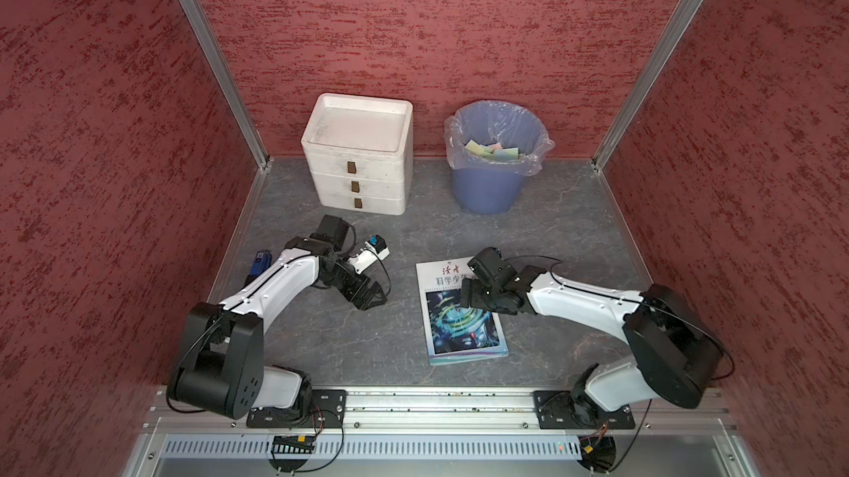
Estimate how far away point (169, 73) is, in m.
0.802
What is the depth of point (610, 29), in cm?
91.3
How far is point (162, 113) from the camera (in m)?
0.779
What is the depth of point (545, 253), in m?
1.004
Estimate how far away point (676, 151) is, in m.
0.914
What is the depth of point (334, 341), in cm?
84.6
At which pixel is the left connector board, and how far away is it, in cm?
(280, 444), 73.5 cm
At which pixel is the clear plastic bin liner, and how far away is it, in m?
(486, 134), 1.063 m
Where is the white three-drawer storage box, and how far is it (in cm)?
(358, 149), 91.6 cm
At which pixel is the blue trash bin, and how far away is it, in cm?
(487, 187), 98.3 cm
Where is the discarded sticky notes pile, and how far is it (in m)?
(494, 150), 1.066 m
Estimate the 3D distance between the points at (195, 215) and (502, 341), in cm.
82.6
